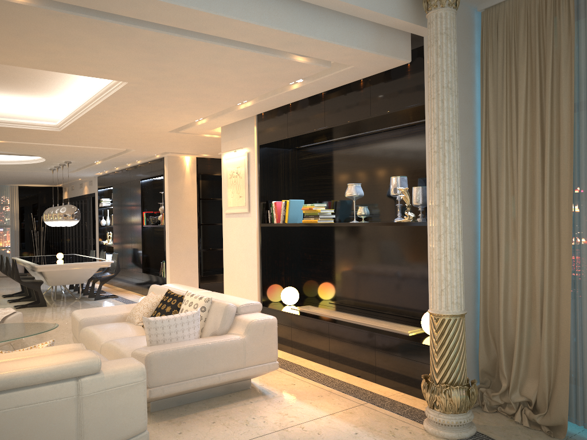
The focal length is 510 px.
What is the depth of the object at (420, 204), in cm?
445.7
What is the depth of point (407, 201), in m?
4.220
